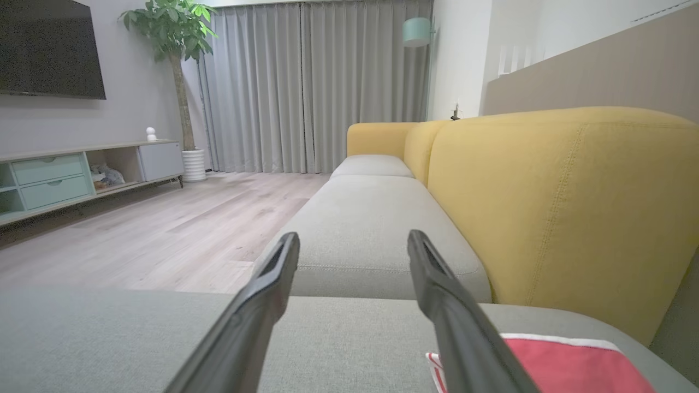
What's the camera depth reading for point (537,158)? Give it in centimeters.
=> From where the picture was taken, point (537,158) is about 50.9 centimetres away.
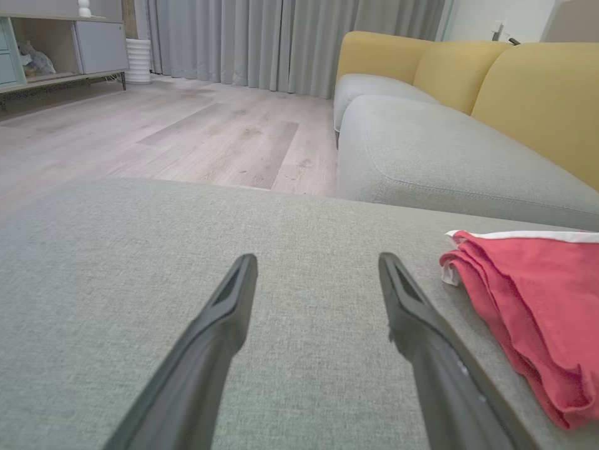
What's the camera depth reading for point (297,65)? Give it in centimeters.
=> From where the picture was taken, point (297,65) is about 334.0 centimetres away.
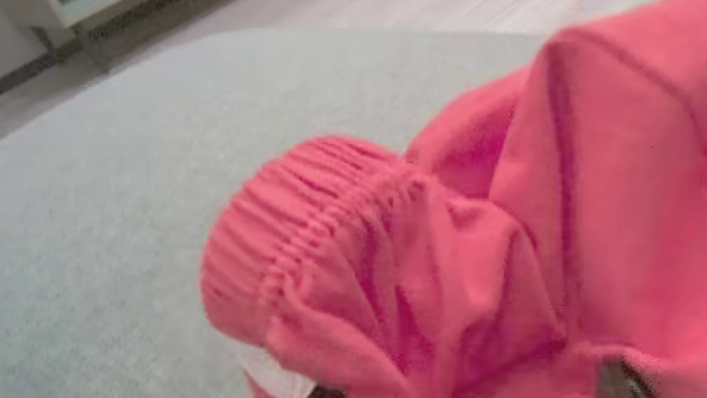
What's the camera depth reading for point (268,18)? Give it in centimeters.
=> From where the picture was taken, point (268,18) is about 189.2 centimetres away.
